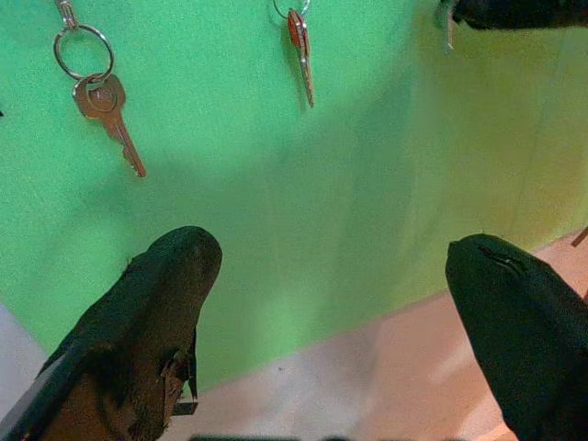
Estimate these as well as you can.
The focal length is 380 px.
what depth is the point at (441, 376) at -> The point at (441, 376) sits about 51.0 centimeters away.
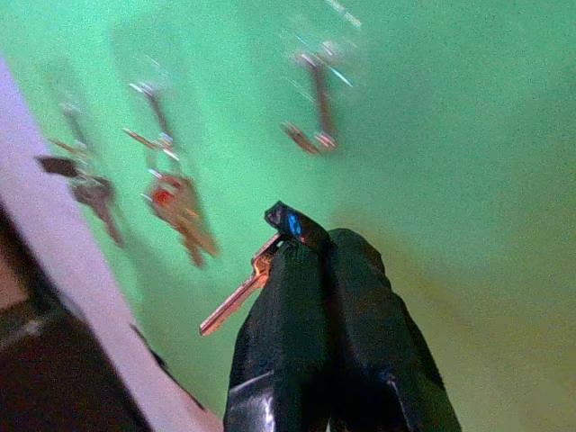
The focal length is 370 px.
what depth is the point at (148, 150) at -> The point at (148, 150) sits about 16.8 centimeters away.
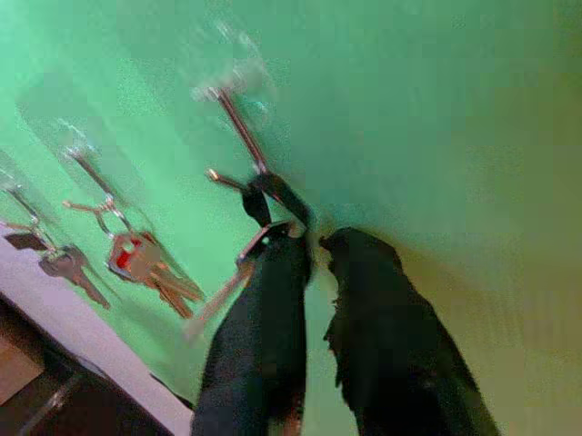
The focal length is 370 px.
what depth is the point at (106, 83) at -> The point at (106, 83) sits about 10.8 centimeters away.
